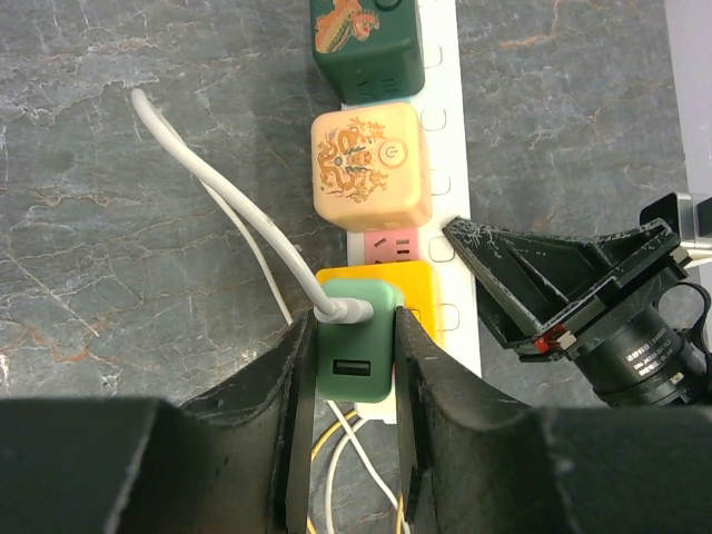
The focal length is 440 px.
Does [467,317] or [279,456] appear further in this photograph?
[467,317]

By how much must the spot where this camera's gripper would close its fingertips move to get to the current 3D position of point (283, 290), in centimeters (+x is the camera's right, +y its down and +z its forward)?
(-4.9, -0.4, 13.1)

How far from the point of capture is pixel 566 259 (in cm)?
25.0

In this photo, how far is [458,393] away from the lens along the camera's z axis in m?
0.081

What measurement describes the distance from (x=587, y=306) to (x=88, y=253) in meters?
0.273

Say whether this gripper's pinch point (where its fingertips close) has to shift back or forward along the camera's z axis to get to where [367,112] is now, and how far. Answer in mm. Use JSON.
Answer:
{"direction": "forward", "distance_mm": 68}

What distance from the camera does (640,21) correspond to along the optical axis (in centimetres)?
50.7

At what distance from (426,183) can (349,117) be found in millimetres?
54

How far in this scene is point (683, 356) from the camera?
0.777 feet

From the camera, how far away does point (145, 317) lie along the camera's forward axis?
242 millimetres

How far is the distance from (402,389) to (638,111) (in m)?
0.527

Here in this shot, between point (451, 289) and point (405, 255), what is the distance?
34 millimetres

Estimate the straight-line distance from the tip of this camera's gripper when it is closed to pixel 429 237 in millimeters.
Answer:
129

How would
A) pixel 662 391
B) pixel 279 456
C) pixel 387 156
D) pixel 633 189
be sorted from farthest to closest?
pixel 633 189
pixel 662 391
pixel 387 156
pixel 279 456

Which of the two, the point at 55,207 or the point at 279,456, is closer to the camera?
the point at 279,456

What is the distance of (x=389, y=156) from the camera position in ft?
0.697

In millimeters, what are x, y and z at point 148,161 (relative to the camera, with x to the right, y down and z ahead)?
(-124, -62, 251)

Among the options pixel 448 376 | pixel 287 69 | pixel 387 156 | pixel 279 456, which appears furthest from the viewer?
pixel 287 69

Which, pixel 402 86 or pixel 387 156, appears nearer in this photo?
pixel 387 156

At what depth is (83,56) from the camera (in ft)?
0.791

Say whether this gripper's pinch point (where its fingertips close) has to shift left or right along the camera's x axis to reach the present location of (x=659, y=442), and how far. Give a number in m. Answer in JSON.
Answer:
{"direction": "right", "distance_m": 0.024}

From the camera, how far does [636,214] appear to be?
465mm

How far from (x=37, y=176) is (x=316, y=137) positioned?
0.486 feet

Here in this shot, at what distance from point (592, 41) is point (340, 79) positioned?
1.192 ft

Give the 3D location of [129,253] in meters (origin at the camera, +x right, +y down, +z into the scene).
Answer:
(-0.130, -0.009, 0.242)

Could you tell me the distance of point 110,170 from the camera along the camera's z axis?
242 millimetres

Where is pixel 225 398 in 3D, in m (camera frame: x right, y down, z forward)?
(-0.024, 0.023, 0.077)
